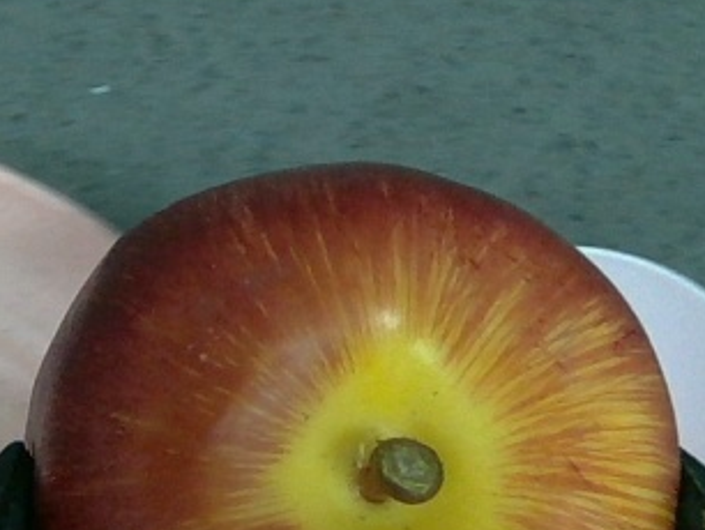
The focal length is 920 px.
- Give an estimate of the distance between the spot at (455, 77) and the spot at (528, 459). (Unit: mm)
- 207 mm
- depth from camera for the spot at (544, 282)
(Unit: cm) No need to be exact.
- 10 cm
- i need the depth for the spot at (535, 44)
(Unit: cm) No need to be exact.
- 30 cm
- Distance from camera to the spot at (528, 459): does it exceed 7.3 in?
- no
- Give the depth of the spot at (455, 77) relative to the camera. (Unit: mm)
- 281 mm
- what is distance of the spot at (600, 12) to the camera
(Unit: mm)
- 313 mm
